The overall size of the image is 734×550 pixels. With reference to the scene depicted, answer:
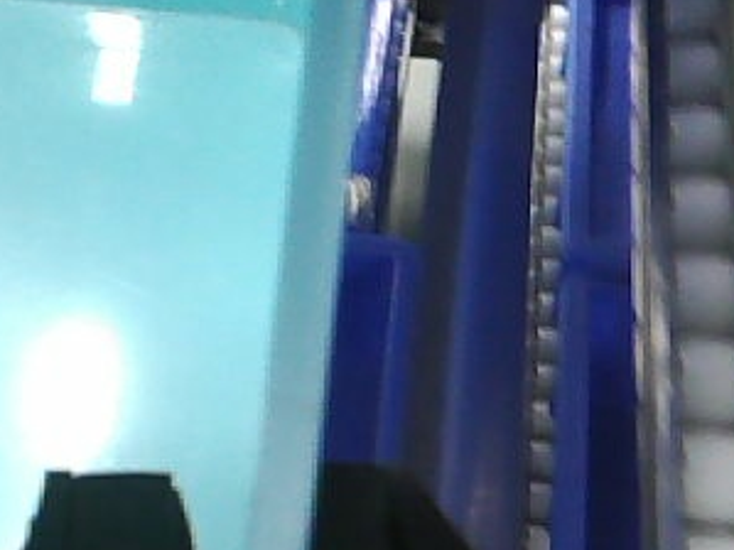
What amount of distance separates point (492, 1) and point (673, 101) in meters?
0.097

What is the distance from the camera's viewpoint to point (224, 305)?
0.253m

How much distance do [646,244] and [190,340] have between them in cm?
26.4

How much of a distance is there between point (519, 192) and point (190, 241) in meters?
0.181

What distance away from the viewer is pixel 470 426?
36.1 centimetres

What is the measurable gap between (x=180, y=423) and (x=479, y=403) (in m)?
0.141

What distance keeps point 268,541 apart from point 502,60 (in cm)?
35.9

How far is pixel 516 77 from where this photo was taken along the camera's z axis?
0.432 m

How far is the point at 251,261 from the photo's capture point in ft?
0.847

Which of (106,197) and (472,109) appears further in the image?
(472,109)

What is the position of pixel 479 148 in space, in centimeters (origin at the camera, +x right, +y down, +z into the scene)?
(3.8, -4.3, 41.5)

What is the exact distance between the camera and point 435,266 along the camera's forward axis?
389 mm

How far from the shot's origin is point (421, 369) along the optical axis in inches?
14.64

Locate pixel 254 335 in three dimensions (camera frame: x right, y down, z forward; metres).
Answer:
(-0.024, 0.013, 0.256)

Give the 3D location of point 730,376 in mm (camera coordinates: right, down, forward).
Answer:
(123, 34, 438)

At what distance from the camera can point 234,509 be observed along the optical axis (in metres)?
0.247

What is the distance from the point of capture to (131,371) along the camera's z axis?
24.1 centimetres

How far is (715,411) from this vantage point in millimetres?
431

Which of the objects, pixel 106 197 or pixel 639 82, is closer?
pixel 106 197
